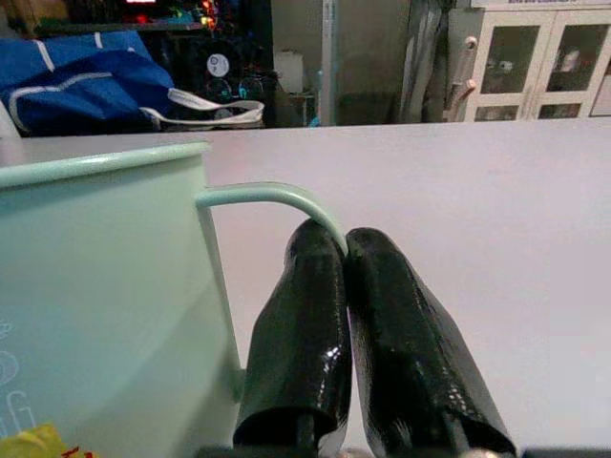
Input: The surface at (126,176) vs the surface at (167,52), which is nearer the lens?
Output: The surface at (126,176).
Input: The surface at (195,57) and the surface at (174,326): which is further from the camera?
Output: The surface at (195,57).
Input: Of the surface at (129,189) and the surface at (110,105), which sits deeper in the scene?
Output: The surface at (110,105).
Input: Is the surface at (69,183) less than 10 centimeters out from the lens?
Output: Yep.
